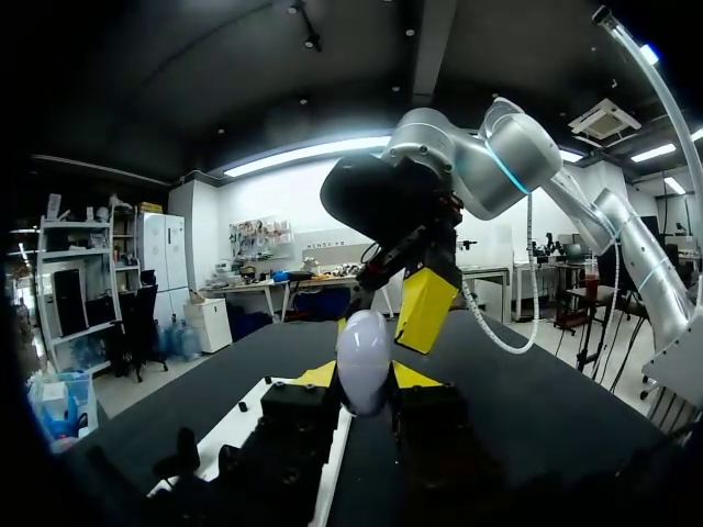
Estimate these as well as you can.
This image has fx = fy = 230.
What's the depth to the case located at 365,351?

I'd say 10.1 cm.

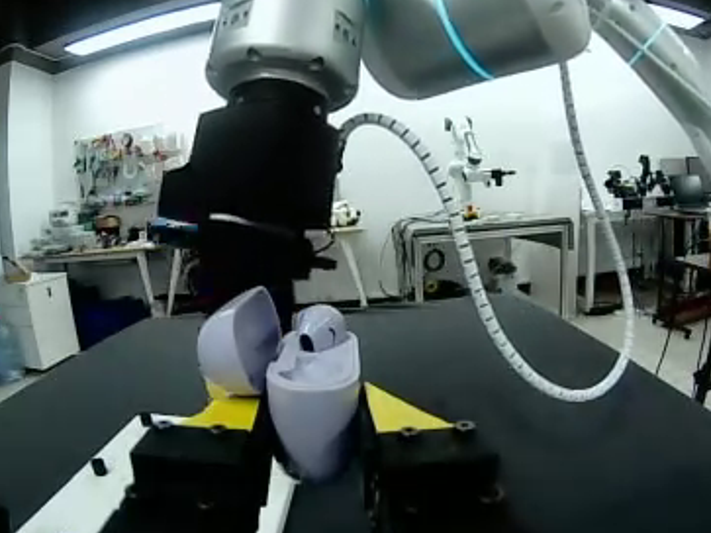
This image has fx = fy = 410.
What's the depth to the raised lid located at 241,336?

I'd say 10.4 cm.

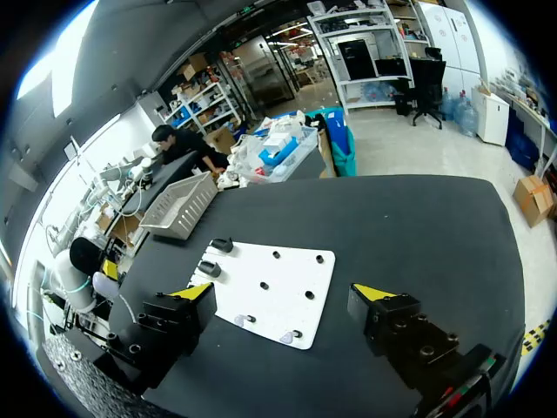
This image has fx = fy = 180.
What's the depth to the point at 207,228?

I'd say 49.2 cm.

